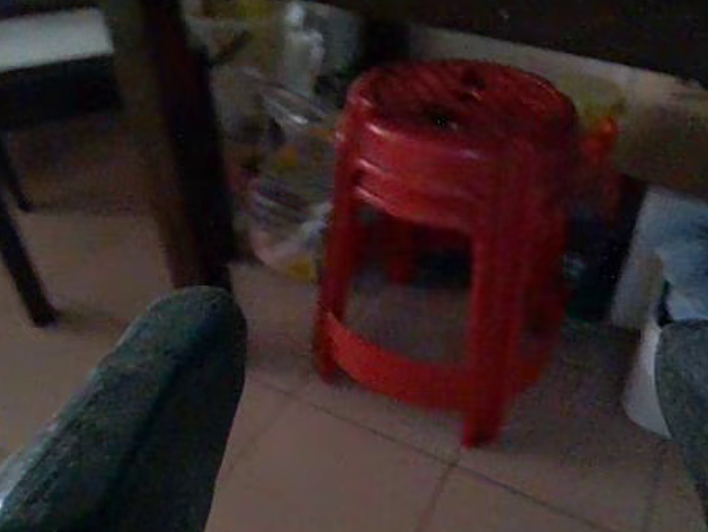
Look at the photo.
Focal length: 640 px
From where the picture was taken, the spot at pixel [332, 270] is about 90.9 cm away.
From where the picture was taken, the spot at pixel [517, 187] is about 71.7 cm away.
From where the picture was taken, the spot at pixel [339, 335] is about 92.4 cm away.
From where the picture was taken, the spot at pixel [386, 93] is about 81.4 cm away.
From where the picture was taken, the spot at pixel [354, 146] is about 79.1 cm away.
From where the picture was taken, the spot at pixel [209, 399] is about 8.4 cm away.
